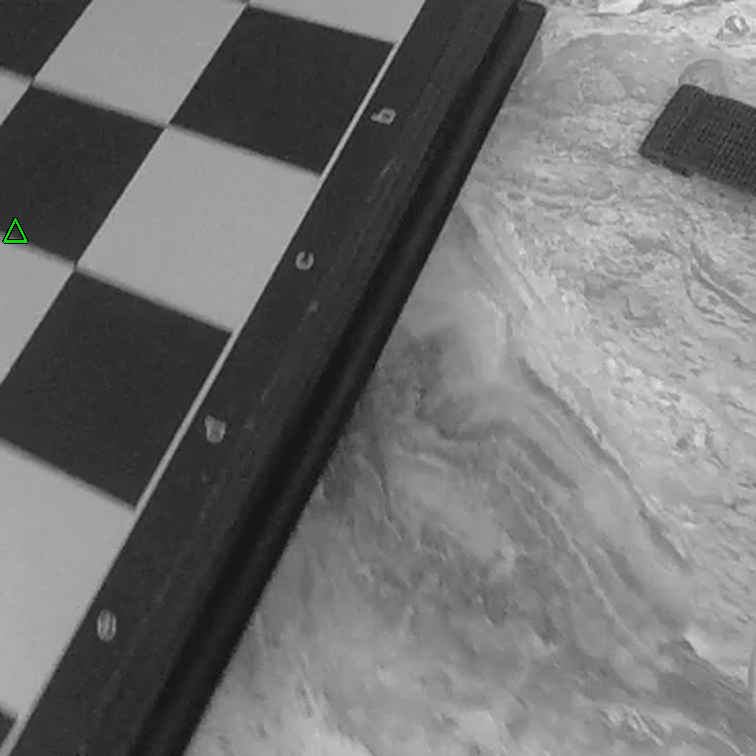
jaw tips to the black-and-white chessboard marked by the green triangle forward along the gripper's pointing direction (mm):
105
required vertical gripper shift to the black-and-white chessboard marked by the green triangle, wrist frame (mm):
19 up
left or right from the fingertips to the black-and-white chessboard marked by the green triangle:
left
